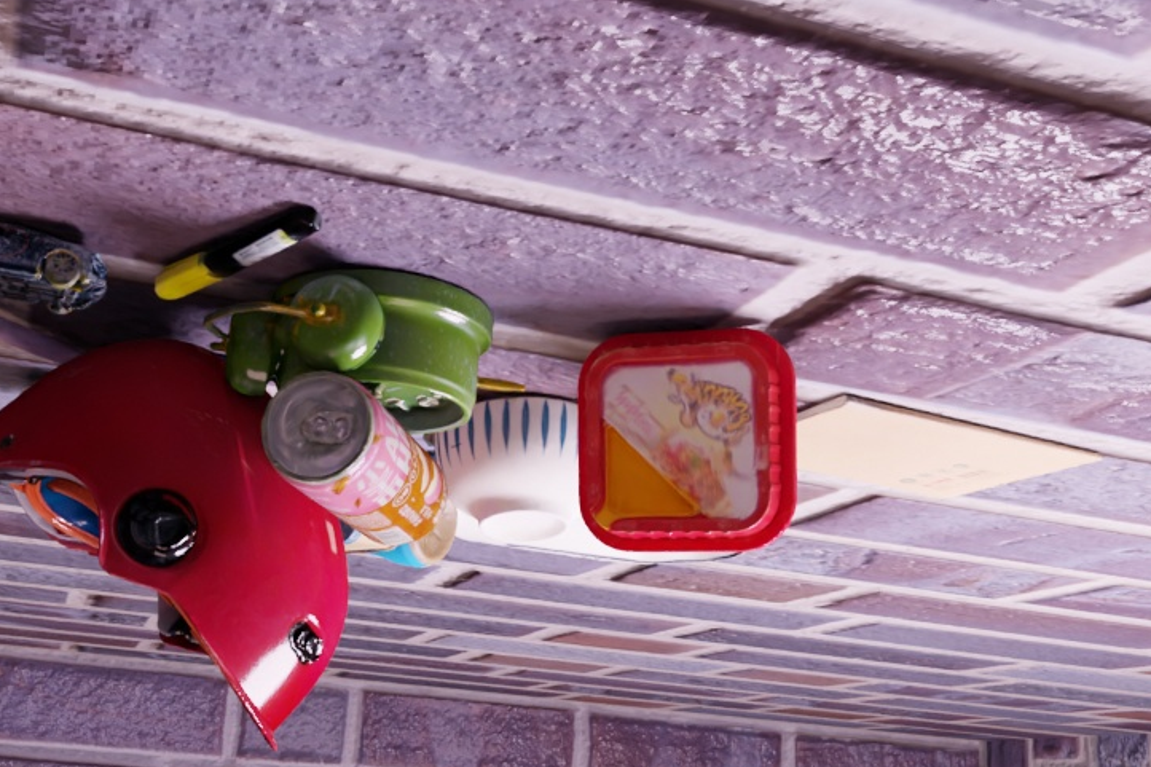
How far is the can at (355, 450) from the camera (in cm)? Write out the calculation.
Endpoints: (280, 388), (428, 535)
Actual span ~ 10.6 cm
Span in pixels = sqrt((428 - 280)**2 + (535 - 388)**2) = 209 px
Focal length ~ 1460 px
Depth = focal length * actual span / span in pixels = 1460 * 10.6 / 209 = 74.0 cm
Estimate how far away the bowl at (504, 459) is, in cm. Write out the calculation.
Endpoints: (504, 393), (504, 543)
Actual span ~ 9.6 cm
Span in pixels = 543 - 393 = 150 px
Depth = focal length * actual span / span in pixels = 1460 * 9.6 / 150 = 93.4 cm
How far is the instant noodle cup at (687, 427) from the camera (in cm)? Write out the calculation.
Endpoints: (687, 330), (687, 551)
Actual span ~ 12.1 cm
Span in pixels = 551 - 330 = 221 px
Depth = focal length * actual span / span in pixels = 1460 * 12.1 / 221 = 79.9 cm
